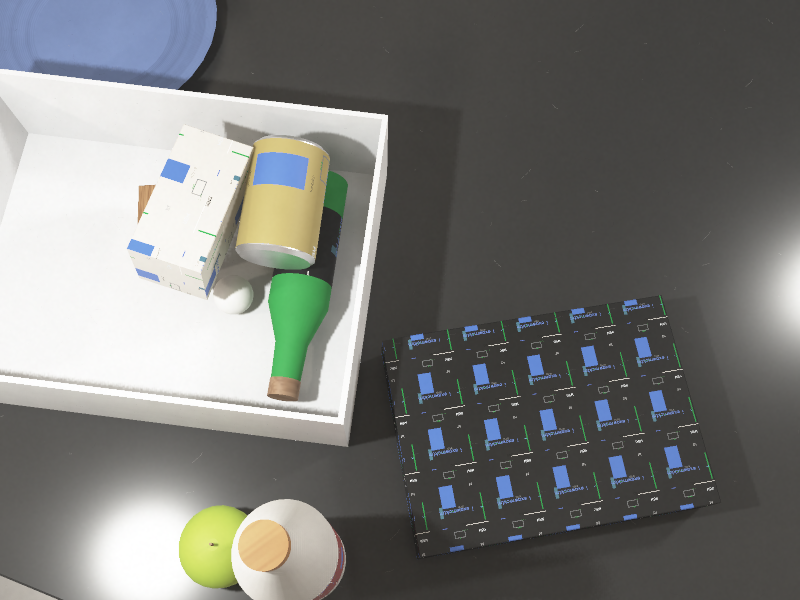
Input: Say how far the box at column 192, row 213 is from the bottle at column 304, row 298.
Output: approximately 13.3 cm
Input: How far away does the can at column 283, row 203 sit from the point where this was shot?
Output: approximately 75.3 cm
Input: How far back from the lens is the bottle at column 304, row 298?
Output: approximately 80.6 cm
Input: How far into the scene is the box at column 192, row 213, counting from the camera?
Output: approximately 74.5 cm
